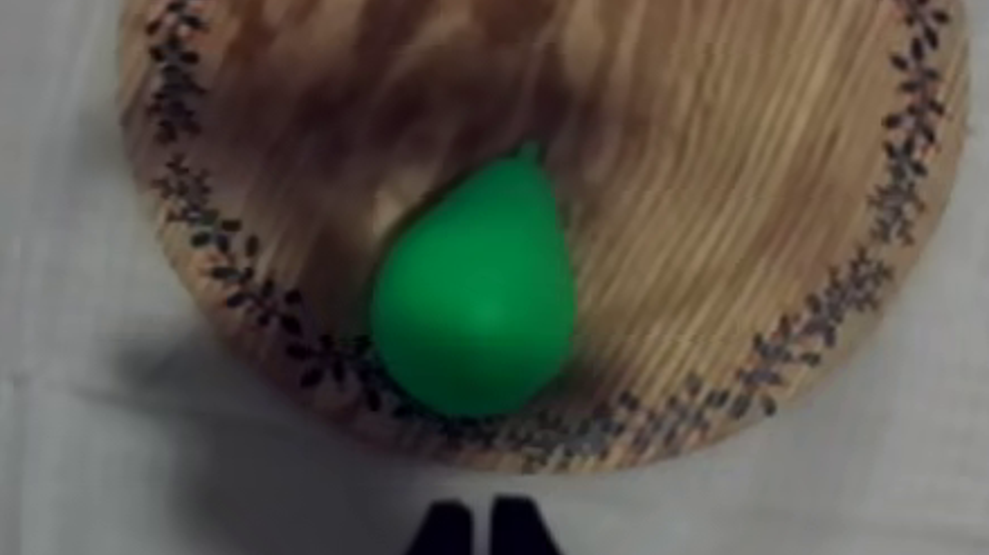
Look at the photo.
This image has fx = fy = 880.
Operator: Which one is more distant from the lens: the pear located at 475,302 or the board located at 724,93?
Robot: The board.
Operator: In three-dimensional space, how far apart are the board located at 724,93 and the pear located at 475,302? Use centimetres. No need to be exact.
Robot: approx 12 cm
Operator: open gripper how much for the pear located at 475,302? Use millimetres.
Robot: Somewhere near 62 mm.
